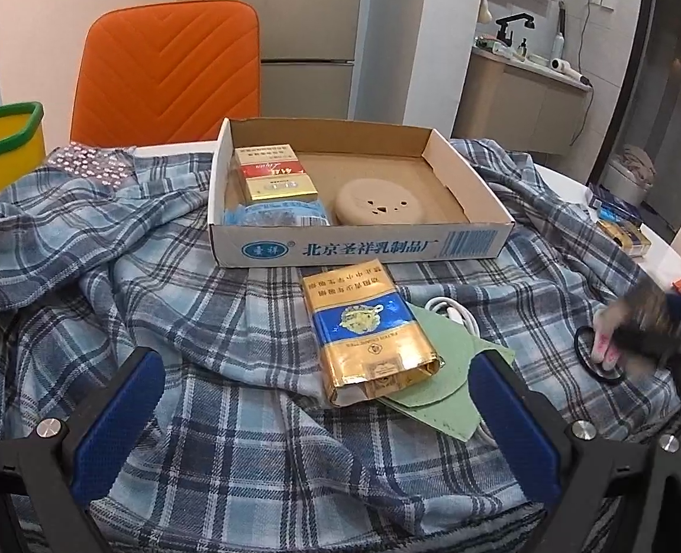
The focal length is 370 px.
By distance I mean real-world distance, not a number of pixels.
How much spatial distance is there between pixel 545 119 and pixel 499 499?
68.35 inches

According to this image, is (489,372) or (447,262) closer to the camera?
(489,372)

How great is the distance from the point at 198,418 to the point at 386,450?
97 mm

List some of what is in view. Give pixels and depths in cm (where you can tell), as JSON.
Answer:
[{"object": "cardboard box", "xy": [357, 254]}, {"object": "plaid blanket", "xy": [209, 384], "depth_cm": 18.2}]

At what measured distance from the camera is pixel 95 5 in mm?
860

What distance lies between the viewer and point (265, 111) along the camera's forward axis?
0.976 meters

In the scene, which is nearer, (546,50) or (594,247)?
(594,247)

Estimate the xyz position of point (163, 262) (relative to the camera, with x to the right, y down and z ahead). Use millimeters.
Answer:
(-130, -8, 246)

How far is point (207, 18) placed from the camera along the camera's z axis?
0.457 metres

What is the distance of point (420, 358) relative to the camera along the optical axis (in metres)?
0.175

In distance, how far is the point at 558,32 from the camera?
1450 mm

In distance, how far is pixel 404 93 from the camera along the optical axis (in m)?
1.178

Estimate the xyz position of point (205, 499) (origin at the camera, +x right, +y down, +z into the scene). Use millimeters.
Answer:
(-60, 106, 138)

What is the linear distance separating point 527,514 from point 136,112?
2.361ft

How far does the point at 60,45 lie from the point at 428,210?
1.576 m

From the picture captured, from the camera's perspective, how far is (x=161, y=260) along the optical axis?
247mm

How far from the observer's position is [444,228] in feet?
0.858

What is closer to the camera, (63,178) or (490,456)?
(490,456)
